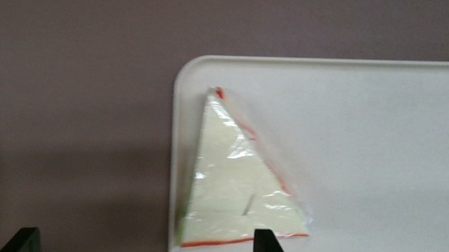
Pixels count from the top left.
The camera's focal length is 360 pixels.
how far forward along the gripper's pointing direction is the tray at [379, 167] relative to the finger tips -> The fingertips would draw even with the tray at [379, 167] after a forward move of 17.5 centimeters.
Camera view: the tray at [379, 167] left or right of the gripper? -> With the gripper as reference, the tray at [379, 167] sits to the right.
